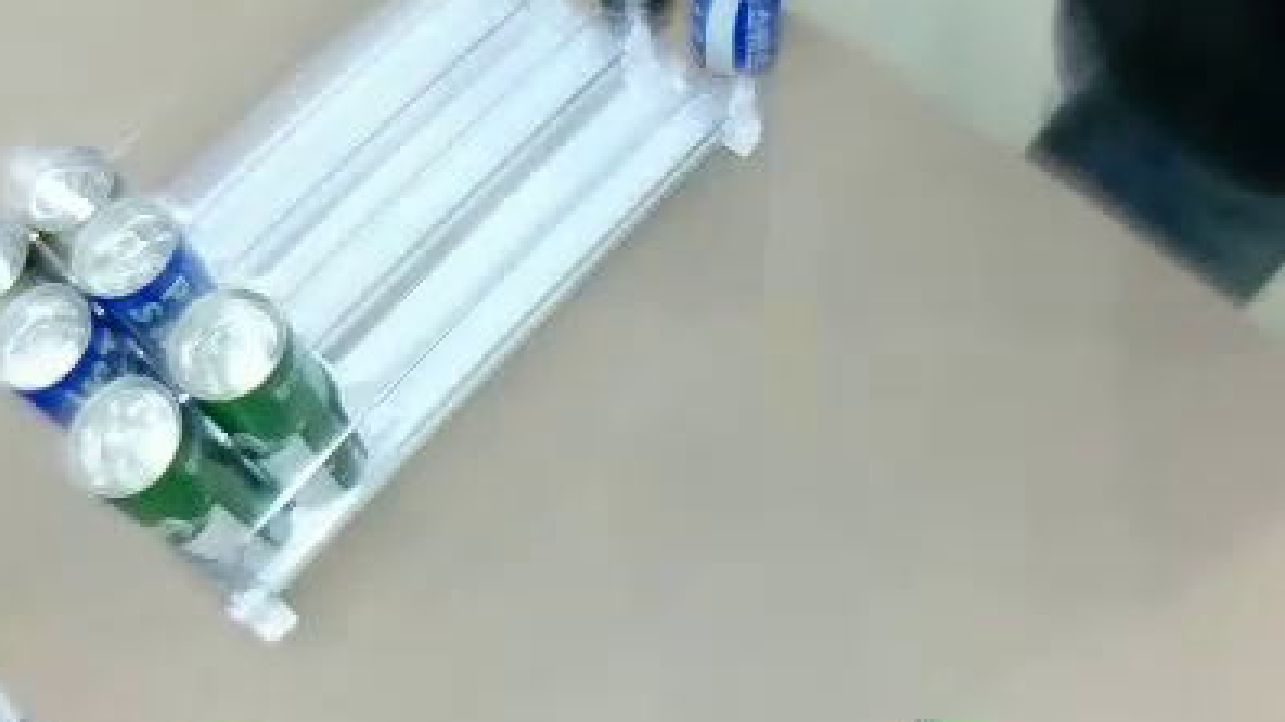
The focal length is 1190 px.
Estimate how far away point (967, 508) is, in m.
0.554
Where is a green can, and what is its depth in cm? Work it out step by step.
Position in the image: (235, 356)
Edges: (230, 438), (312, 355)
Apparent span = √((312 - 230)² + (438 - 355)²) = 117 px
Physical span ≈ 4.9 cm
Distance from the camera = focal length × physical span / apparent span = 1190 × 4.9 / 117 = 49.8 cm
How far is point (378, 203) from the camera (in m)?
0.650
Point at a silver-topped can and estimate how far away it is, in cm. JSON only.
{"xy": [56, 352], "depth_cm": 47.3}
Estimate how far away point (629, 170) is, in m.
0.643
